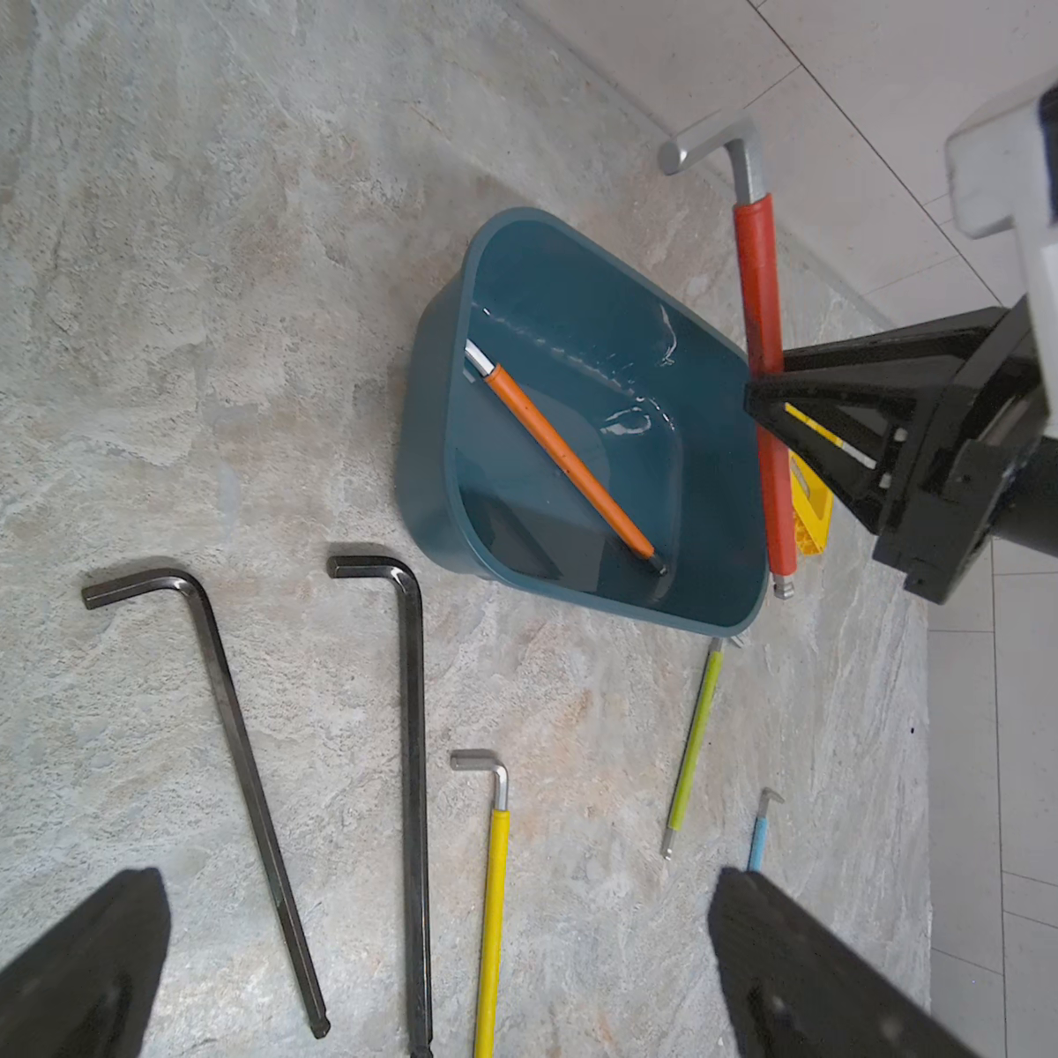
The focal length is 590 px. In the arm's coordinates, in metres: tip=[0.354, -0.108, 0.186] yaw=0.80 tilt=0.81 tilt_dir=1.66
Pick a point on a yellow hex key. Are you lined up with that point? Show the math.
Yellow hex key: pixel (468, 758)
Where the gripper would land if lowered vertically: (198, 735)
Offset right in the picture ≈ 0.130 m
Offset up in the picture ≈ -0.023 m
Picture right, in the arm's axes = (cos(yaw), sin(yaw)) = (cos(0.80), sin(0.80)) = (0.697, 0.717)
Picture up, in the arm's axes = (-sin(yaw), cos(yaw)) = (-0.717, 0.697)
Move = offset right × picture right + offset up × picture up = 0.130 × (0.697, 0.717) + (-0.023) × (-0.717, 0.697) = (0.107, 0.077) m
Target = tip + move = (0.354, -0.108) + (0.107, 0.077) = (0.461, -0.031) m
Length of the move = √(0.107² + 0.077²) = 0.132 m
Lined up (within 0.02 m)? 0.132 ≥ 0.02, so no
